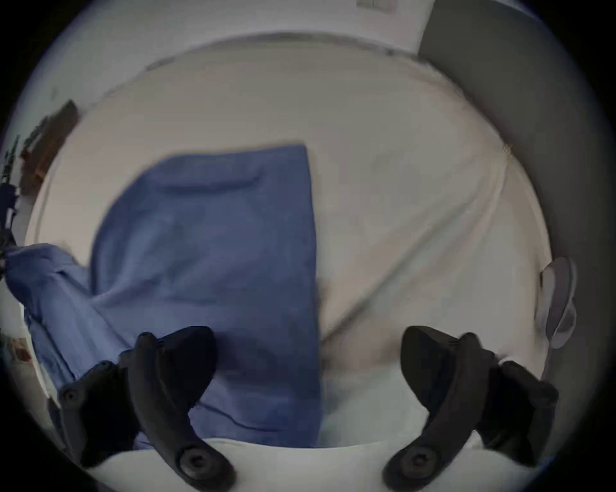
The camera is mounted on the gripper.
Q: Work out how far pixel 276,135 is from pixel 344,113. (Unit: cm) Digits only.
A: 8.7
Q: Checking: how far is pixel 276,135 from my camera right now, in cm? Digits only.
A: 15.1
Q: What's the camera's distance to pixel 288,207, in cm? Digits only.
A: 13.1
Q: Where along the depth axis is pixel 375,220, counting from the camera, in cm? Digits only.
A: 13.2
